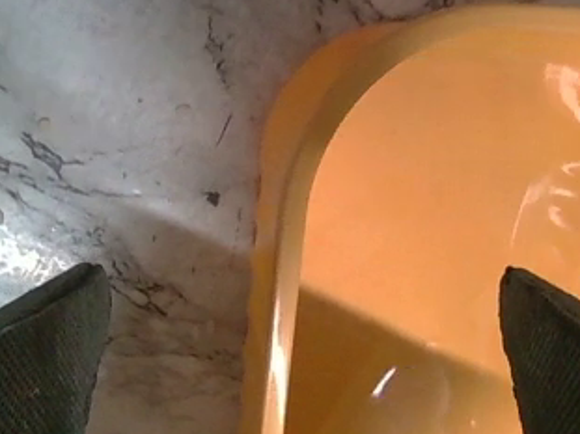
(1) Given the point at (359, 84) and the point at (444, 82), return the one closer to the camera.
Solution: The point at (359, 84)
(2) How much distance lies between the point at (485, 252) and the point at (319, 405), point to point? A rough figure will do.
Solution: Approx. 8 cm
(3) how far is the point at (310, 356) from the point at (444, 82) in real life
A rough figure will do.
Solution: Approx. 10 cm
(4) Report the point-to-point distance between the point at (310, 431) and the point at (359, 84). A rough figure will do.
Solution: Approx. 15 cm
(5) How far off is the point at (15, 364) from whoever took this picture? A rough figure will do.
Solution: Approx. 11 cm
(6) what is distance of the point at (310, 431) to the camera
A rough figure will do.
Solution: Approx. 26 cm
